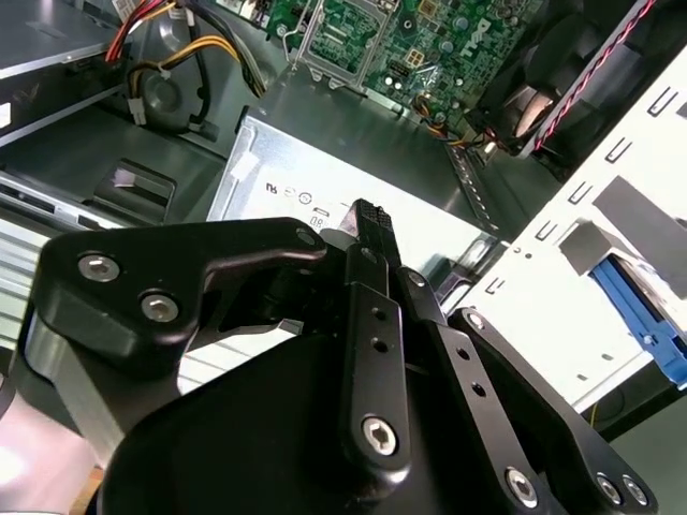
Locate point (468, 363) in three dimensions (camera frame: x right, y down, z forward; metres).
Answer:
(0.027, 0.023, 0.092)

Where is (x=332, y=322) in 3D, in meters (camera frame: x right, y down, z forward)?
(-0.002, 0.016, 0.104)

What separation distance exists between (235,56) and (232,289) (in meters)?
0.242

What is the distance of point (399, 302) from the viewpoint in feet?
0.386

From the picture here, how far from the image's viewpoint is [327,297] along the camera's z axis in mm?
115

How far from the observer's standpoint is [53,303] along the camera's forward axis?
0.220ft

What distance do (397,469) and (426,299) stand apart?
0.210ft

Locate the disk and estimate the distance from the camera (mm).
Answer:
(636, 309), 313 mm

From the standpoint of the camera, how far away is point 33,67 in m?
0.215

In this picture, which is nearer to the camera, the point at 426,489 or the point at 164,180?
the point at 426,489

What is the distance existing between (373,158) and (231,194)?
75mm

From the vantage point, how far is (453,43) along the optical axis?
0.292m

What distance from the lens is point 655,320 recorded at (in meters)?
0.297

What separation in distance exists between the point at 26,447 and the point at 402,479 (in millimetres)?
449

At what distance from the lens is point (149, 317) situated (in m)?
0.069

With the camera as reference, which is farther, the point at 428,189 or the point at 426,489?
the point at 428,189

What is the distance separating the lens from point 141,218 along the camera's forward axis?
8.74 inches

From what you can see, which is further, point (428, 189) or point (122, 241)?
point (428, 189)
